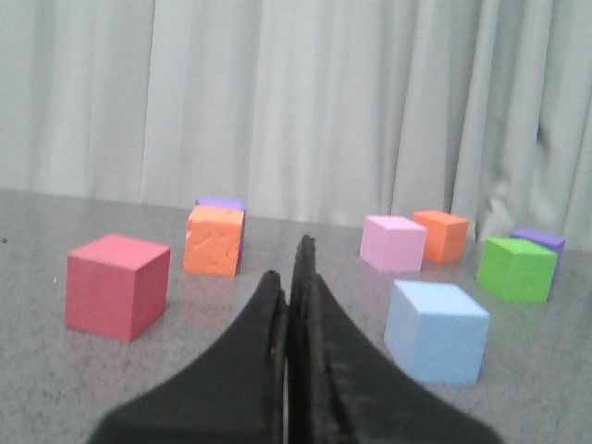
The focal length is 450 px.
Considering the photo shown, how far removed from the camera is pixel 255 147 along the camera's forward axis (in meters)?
0.79

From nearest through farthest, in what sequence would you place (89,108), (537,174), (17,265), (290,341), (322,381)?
(322,381)
(290,341)
(17,265)
(89,108)
(537,174)

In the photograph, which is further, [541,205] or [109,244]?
[541,205]

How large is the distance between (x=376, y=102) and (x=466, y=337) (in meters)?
0.51

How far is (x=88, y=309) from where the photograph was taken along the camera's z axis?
36.6 cm

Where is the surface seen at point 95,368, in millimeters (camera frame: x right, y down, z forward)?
(-143, 119, 326)

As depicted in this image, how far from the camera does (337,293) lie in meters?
0.51

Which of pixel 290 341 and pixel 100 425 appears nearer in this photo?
pixel 100 425

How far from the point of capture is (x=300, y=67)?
2.530ft

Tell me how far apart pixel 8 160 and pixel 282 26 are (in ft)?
1.69

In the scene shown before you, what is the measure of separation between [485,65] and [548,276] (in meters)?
0.37

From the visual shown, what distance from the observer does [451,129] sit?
79.5 centimetres

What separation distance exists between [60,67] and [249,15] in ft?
1.05

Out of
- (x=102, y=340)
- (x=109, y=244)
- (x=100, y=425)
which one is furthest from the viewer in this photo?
(x=109, y=244)

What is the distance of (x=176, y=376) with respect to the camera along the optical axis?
0.07 meters

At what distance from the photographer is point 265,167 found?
31.37 inches

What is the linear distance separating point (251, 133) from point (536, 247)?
468 millimetres

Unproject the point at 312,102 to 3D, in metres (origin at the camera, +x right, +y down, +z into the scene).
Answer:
(0.027, -0.171, 0.780)

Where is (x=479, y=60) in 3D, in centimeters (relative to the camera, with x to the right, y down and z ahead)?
(30.2, -23.3, 75.6)

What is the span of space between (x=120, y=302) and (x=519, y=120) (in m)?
0.71

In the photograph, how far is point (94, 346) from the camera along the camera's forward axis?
354 mm

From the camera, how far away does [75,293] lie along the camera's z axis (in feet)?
1.20

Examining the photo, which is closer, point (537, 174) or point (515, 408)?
point (515, 408)
